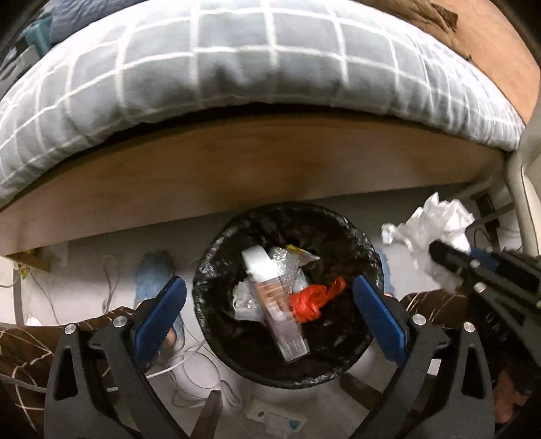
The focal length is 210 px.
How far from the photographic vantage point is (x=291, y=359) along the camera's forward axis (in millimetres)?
274

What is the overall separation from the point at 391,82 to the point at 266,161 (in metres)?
0.14

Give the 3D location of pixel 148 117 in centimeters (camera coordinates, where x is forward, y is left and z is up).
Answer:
(10.6, 7.7, 6.8)

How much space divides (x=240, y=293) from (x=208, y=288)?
15.0 centimetres

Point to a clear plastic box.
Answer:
[281,311]

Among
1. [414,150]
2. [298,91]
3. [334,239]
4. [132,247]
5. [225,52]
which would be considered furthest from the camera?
[132,247]

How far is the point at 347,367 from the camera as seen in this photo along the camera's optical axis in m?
0.23

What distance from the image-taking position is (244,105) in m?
0.15

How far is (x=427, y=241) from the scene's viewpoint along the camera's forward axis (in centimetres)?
12.9

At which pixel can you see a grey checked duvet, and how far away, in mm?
[237,61], 93 mm

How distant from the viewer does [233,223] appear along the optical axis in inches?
11.51

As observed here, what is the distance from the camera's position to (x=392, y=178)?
300 mm

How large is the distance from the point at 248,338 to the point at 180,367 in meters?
0.29

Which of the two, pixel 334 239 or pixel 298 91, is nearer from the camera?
pixel 298 91

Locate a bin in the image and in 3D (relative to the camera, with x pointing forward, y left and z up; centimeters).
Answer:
(216, 243), at (28.2, 7.2, -3.0)

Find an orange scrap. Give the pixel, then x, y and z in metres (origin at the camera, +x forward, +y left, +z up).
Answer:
(314, 297), at (0.340, -0.080, -0.131)

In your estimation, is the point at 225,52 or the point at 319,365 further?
the point at 319,365

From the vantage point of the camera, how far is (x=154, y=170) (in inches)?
7.14

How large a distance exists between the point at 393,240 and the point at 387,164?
0.481ft

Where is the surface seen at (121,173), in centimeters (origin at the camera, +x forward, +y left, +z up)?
(16.7, 14.8, 4.9)

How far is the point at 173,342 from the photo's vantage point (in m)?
0.39
